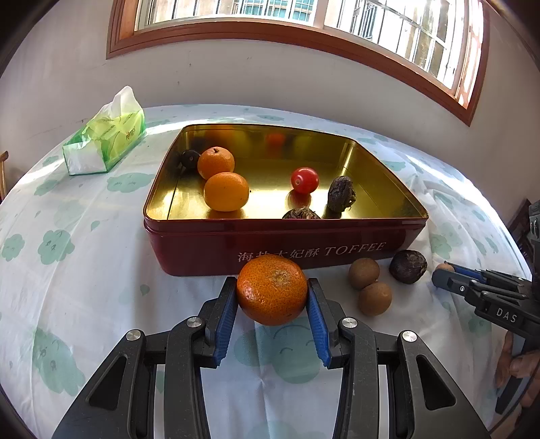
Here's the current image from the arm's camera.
In the camera view, does sliding the shiny cherry tomato located at column 304, row 179 away from the green tissue pack mean moving it right or left?
Answer: Right
Would the green tissue pack mostly fit inside a crop of the image's left half?
Answer: Yes
In a depth image where larger numbers mean farther from the camera, which would have the larger value, the green tissue pack or the mandarin located at column 270, row 284?
Answer: The green tissue pack
